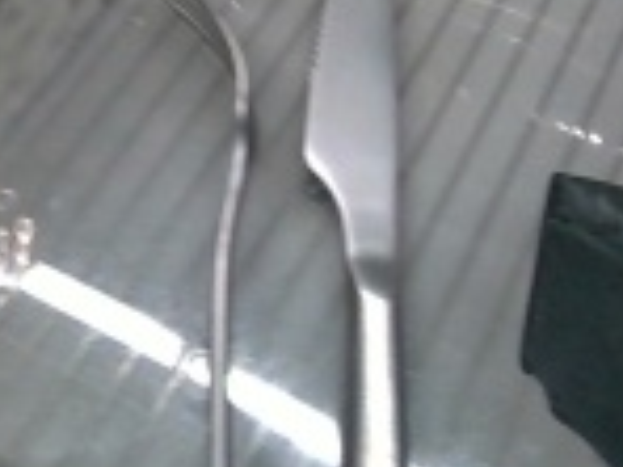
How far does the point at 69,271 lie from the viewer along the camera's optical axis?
202 millimetres

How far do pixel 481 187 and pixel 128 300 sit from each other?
8.6 cm

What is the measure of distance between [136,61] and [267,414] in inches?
3.73

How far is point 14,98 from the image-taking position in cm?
21.6

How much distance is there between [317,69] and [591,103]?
66 mm

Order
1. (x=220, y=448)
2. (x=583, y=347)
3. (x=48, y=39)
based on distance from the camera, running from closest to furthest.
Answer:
(x=583, y=347) → (x=220, y=448) → (x=48, y=39)

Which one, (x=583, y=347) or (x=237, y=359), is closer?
(x=583, y=347)

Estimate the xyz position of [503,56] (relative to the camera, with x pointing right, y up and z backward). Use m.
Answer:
(0.047, 0.045, -0.244)

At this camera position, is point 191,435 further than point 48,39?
No

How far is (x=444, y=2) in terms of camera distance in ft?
0.82

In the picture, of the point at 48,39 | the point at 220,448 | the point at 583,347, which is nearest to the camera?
the point at 583,347

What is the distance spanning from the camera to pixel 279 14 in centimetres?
24.2

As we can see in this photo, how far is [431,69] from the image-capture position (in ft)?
0.79

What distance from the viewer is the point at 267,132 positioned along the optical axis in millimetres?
225

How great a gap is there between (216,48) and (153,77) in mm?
19

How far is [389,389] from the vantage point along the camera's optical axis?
198 millimetres

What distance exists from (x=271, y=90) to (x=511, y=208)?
6.2 cm

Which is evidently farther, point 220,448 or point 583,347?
point 220,448

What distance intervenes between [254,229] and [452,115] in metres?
0.06

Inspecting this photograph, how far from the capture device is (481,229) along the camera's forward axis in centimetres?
22.1

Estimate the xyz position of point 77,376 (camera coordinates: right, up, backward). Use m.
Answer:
(-0.050, -0.031, -0.193)

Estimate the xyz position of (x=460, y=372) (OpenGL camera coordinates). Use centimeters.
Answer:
(2.9, -2.8, -20.5)

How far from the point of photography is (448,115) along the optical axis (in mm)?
234
